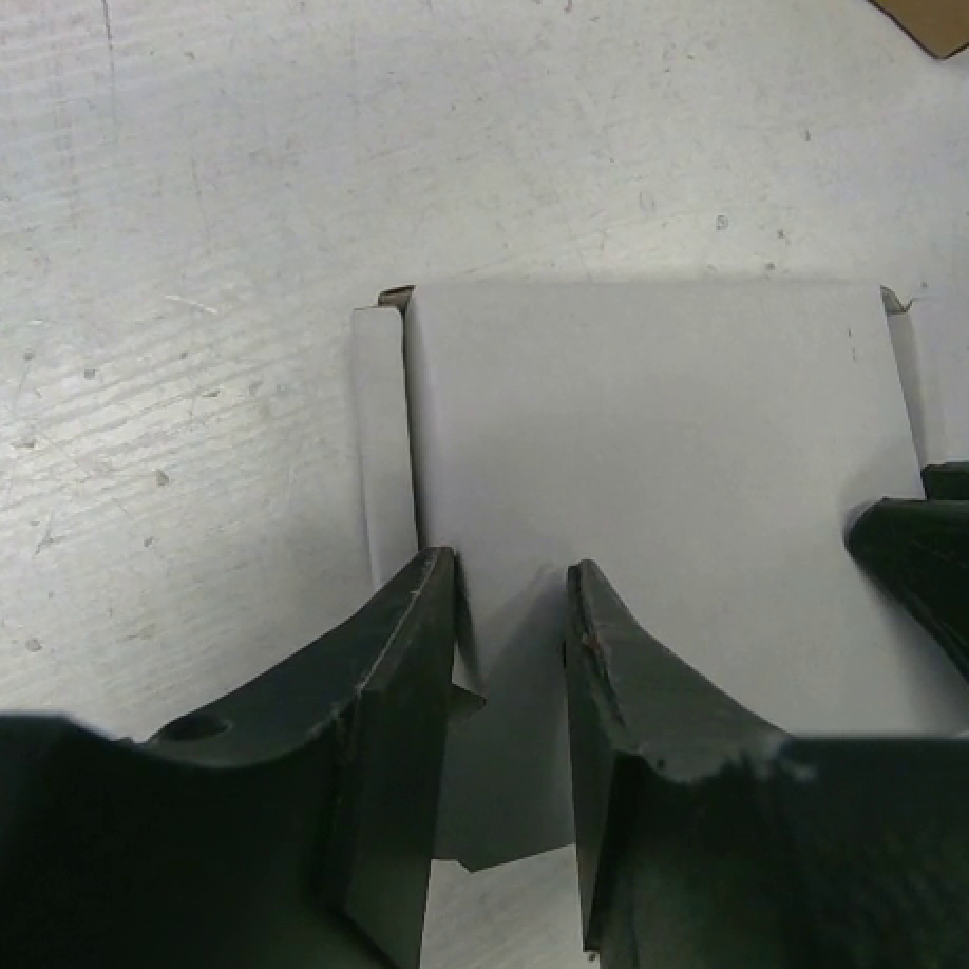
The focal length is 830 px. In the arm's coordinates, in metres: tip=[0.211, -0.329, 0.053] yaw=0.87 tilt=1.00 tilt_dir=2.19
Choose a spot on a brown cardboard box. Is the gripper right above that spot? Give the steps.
Brown cardboard box: at (946, 5)
Spot straight below the gripper: (501, 574)
Error right in the image ≈ 0.125 m
Error up in the image ≈ 0.148 m
Image right, in the arm's axes = (cos(yaw), sin(yaw)) = (cos(0.87), sin(0.87)) = (0.645, 0.764)
Image up, in the arm's axes = (-sin(yaw), cos(yaw)) = (-0.764, 0.645)
Move = error right × image right + error up × image up = 0.125 × (0.645, 0.764) + 0.148 × (-0.764, 0.645) = (-0.032, 0.191) m
Target = tip + move = (0.211, -0.329) + (-0.032, 0.191) = (0.179, -0.138) m
Distance to move = √((-0.032)² + 0.191²) = 0.194 m
Lined up (within 0.02 m)? 0.194 ≥ 0.02, so no
